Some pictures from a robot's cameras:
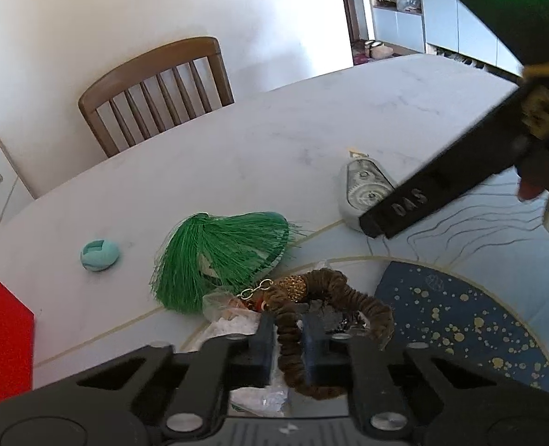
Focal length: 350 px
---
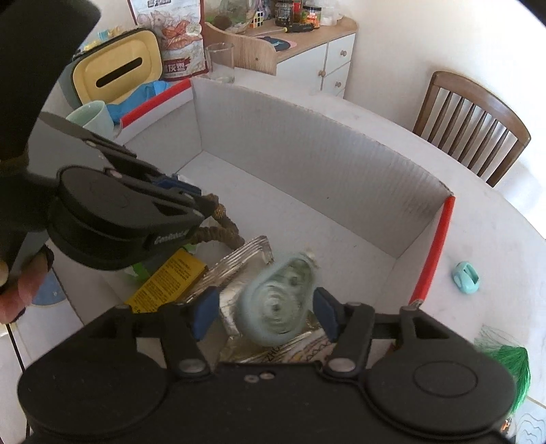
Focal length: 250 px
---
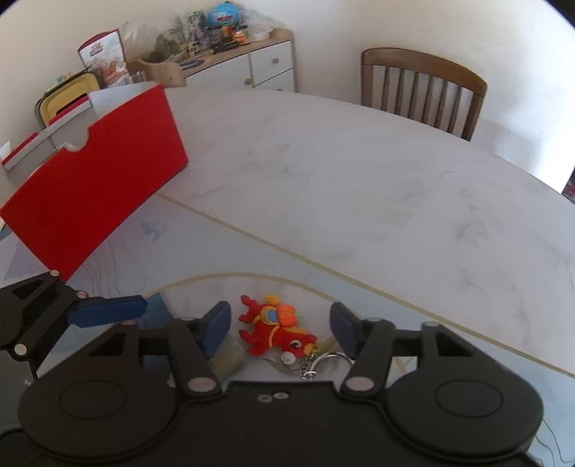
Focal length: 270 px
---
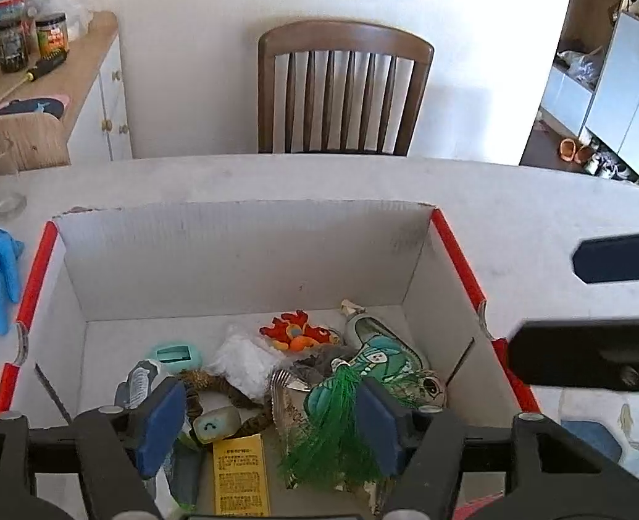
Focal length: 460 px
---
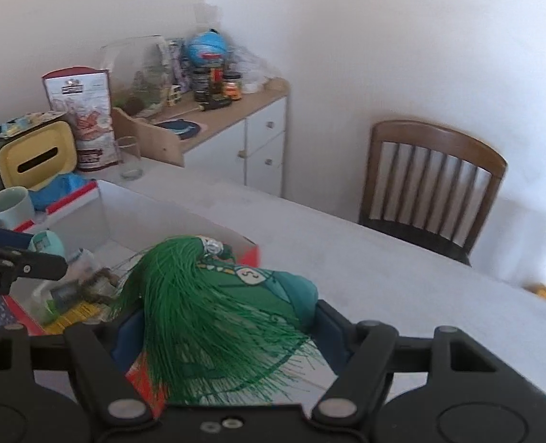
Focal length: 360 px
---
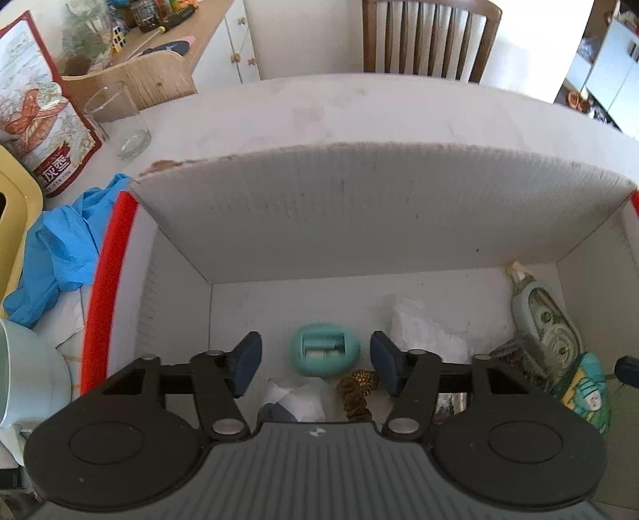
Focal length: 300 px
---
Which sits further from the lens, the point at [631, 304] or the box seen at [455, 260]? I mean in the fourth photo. The point at [631, 304].
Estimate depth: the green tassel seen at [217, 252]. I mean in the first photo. 8.6 inches.
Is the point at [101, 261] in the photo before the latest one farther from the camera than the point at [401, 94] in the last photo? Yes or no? Yes.
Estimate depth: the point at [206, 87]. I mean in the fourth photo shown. 44.4 inches.
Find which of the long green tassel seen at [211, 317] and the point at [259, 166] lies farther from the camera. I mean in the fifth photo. The point at [259, 166].
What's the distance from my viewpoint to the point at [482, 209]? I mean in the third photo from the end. 21.7 inches.
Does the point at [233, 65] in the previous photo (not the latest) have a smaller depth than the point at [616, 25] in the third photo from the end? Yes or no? Yes.
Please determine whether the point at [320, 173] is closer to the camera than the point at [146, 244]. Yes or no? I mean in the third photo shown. No.
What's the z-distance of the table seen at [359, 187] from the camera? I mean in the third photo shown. 10.1 inches.
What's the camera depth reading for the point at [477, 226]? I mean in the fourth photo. 20.6 inches.
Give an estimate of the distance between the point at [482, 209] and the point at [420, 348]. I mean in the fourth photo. 10.0 inches.
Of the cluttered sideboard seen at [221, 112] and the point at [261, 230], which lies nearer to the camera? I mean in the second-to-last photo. The point at [261, 230].
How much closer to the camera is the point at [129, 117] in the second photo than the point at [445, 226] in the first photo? 1.6 inches.
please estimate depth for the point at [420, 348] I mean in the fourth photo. 14.7 inches.
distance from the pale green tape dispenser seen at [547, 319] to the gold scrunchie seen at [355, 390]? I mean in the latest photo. 5.7 inches.
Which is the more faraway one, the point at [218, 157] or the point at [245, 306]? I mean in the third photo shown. The point at [218, 157].
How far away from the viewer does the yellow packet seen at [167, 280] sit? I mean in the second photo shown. 7.7 inches.
